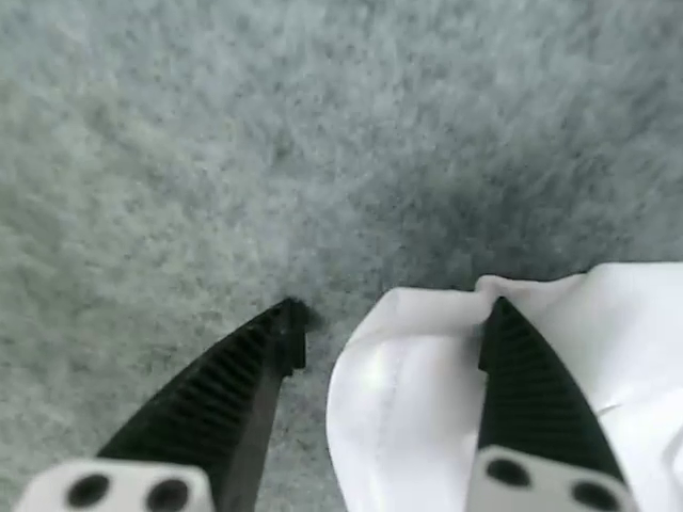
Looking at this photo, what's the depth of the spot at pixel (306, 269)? about 12.9 cm
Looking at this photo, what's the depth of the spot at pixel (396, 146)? about 11.1 cm
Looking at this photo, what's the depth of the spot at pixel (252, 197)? about 11.8 cm
